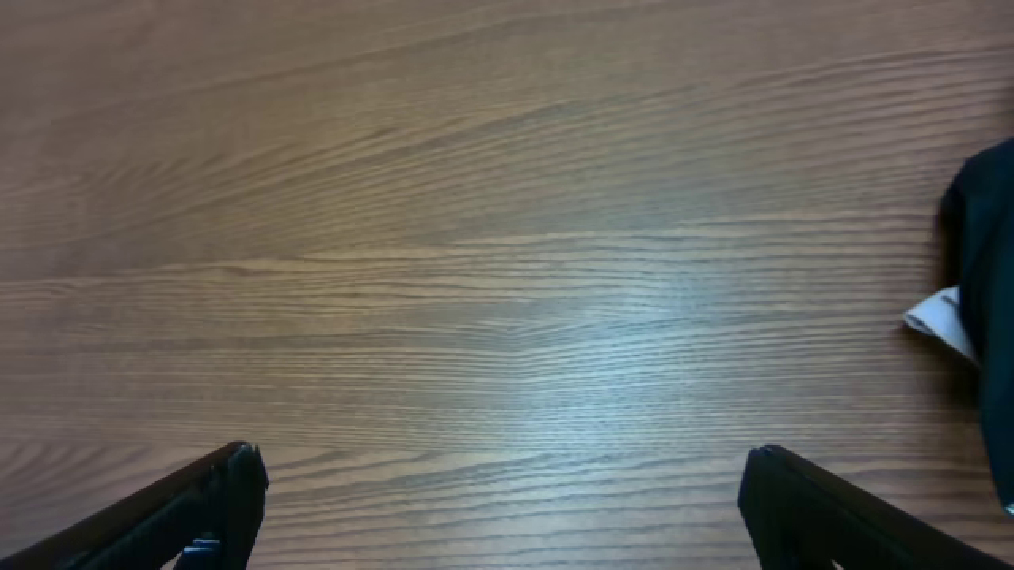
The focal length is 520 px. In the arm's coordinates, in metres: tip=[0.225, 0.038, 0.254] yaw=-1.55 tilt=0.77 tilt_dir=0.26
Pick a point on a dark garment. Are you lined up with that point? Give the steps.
Dark garment: pixel (984, 238)
Spot straight below the gripper: (592, 456)
Error right in the picture ≈ 0.219 m
Error up in the picture ≈ 0.113 m
Picture right, in the arm's axes = (cos(yaw), sin(yaw)) = (cos(-1.55), sin(-1.55)) = (0.021, -1.000)
Picture up, in the arm's axes = (-sin(yaw), cos(yaw)) = (1.000, 0.021)
Move = error right · picture right + error up · picture up = 0.219 · (0.021, -1.000) + 0.113 · (1.000, 0.021) = (0.118, -0.217) m
Goal = tip + move = (0.225, 0.038) + (0.118, -0.217) = (0.343, -0.179) m
Distance to move = √(0.118² + (-0.217)²) = 0.247 m
Lined up (within 0.02 m)? 0.247 ≥ 0.02, so no
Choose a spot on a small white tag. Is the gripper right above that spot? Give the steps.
Small white tag: pixel (943, 323)
Spot straight below the gripper: (592, 456)
Error right in the picture ≈ 0.198 m
Error up in the picture ≈ 0.071 m
Picture right, in the arm's axes = (cos(yaw), sin(yaw)) = (cos(-1.55), sin(-1.55)) = (0.021, -1.000)
Picture up, in the arm's axes = (-sin(yaw), cos(yaw)) = (1.000, 0.021)
Move = error right · picture right + error up · picture up = 0.198 · (0.021, -1.000) + 0.071 · (1.000, 0.021) = (0.075, -0.197) m
Goal = tip + move = (0.225, 0.038) + (0.075, -0.197) = (0.300, -0.159) m
Distance to move = √(0.075² + (-0.197)²) = 0.211 m
Lined up (within 0.02 m)? 0.211 ≥ 0.02, so no
